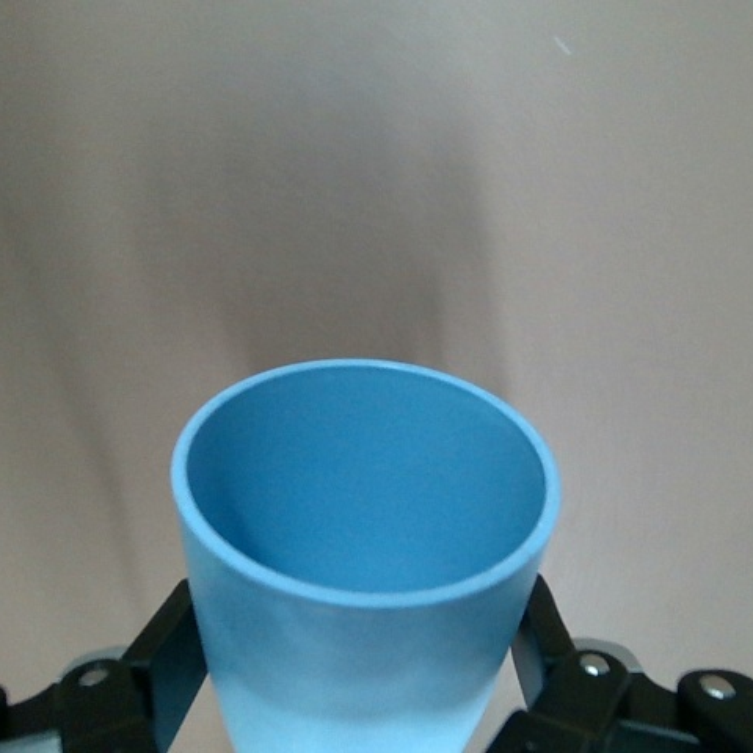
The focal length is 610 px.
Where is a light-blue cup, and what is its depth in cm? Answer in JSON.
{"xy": [369, 502], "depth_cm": 16.5}
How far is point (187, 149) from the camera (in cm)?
25.5
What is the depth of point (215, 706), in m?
0.268
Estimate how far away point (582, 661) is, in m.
0.113
